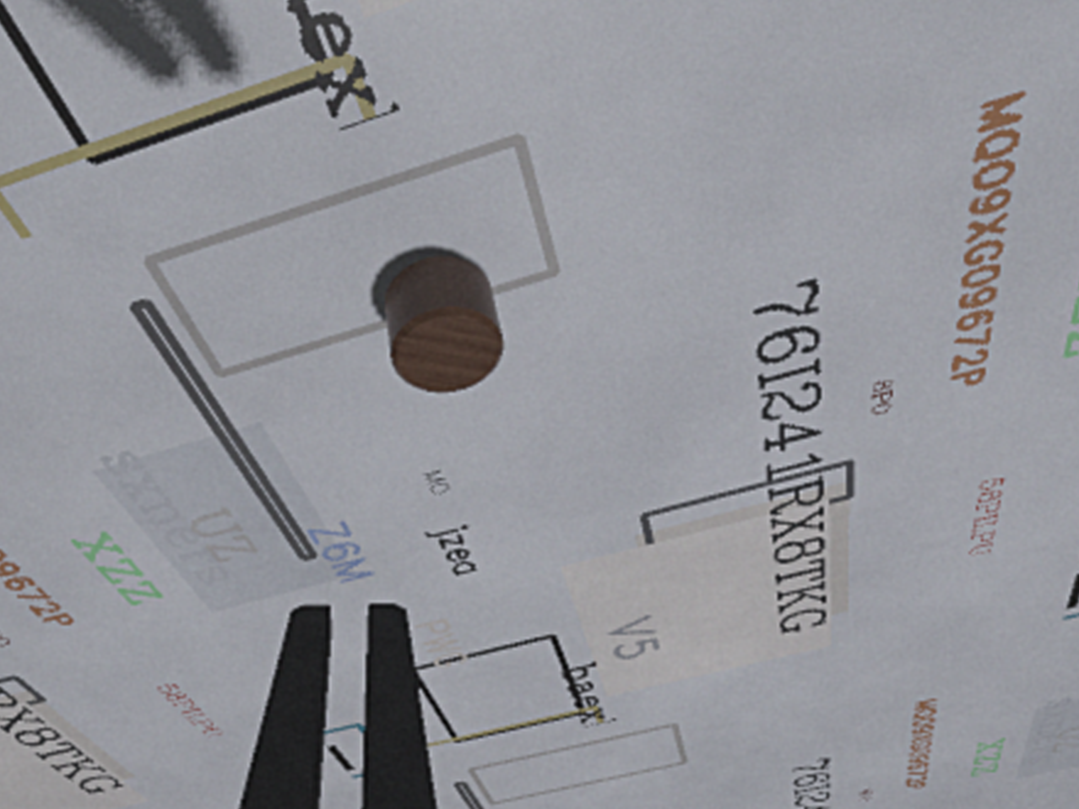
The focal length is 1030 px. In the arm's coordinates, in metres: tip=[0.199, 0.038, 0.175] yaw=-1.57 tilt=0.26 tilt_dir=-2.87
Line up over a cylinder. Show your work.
Cylinder: pixel (442, 324)
Spot straight below the gripper: (324, 145)
Gap right in the picture ≈ 0.023 m
Gap up in the picture ≈ -0.032 m
Picture right, in the arm's axes = (cos(yaw), sin(yaw)) = (cos(-1.57), sin(-1.57)) = (0.001, -1.000)
Picture up, in the arm's axes = (-sin(yaw), cos(yaw)) = (1.000, 0.001)
Move = gap right * picture right + gap up * picture up = 0.023 * (0.001, -1.000) + (-0.032) * (1.000, 0.001) = (-0.032, -0.023) m
New position = tip + move = (0.199, 0.038) + (-0.032, -0.023) = (0.167, 0.015) m
Distance to move = sqrt((-0.032)^2 + (-0.023)^2) = 0.039 m
Already lined up (within 0.02 m)? 0.039 >= 0.02, so no
